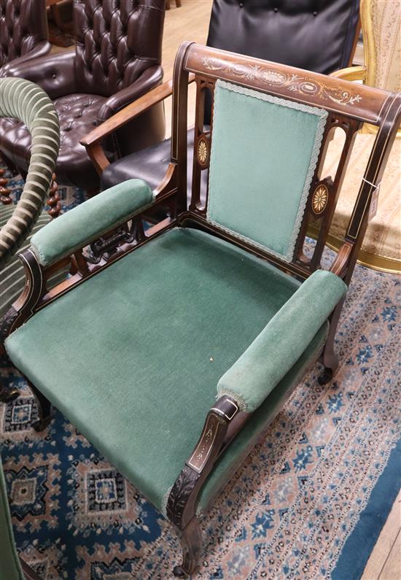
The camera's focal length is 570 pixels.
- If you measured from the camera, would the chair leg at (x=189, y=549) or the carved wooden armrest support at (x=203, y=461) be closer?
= carved wooden armrest support
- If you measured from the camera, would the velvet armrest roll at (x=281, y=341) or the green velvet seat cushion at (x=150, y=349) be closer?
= velvet armrest roll
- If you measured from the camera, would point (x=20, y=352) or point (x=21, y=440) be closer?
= point (x=20, y=352)
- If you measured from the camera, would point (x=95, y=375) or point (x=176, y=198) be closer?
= point (x=95, y=375)
